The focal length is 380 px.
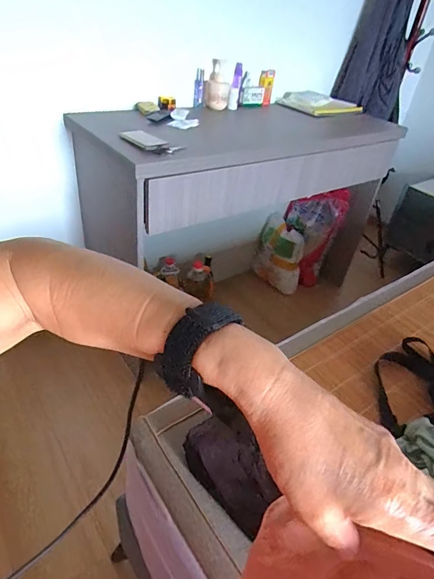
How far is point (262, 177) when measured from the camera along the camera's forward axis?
45.03 inches

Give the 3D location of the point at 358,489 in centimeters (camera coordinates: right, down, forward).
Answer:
(6.8, 9.6, 18.2)

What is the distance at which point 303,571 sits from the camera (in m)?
0.240

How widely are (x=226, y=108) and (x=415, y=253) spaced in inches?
56.30

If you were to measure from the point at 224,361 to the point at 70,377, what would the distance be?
39.92 inches

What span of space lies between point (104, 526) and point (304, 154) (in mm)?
1198

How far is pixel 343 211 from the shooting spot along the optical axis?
5.986ft

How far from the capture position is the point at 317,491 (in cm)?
18.9

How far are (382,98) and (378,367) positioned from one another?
142.5cm

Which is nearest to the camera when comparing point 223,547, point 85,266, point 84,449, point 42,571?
point 85,266

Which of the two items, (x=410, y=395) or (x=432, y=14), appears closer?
(x=410, y=395)

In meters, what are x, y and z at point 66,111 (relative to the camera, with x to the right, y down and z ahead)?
(-0.466, -0.551, 1.173)

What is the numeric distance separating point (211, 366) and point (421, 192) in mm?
2263

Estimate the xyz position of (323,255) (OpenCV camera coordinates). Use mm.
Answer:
(540, -172, 1916)

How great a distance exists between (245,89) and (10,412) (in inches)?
53.24

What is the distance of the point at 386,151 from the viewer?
145.6 centimetres

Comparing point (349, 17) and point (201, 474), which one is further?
point (349, 17)

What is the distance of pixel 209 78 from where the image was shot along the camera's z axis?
1.357 meters

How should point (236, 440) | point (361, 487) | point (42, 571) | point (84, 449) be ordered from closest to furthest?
point (361, 487) < point (236, 440) < point (42, 571) < point (84, 449)

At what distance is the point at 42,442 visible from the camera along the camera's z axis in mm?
1066

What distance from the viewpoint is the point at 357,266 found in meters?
2.303

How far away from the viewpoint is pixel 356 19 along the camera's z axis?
1.676 meters

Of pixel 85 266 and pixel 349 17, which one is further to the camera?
pixel 349 17
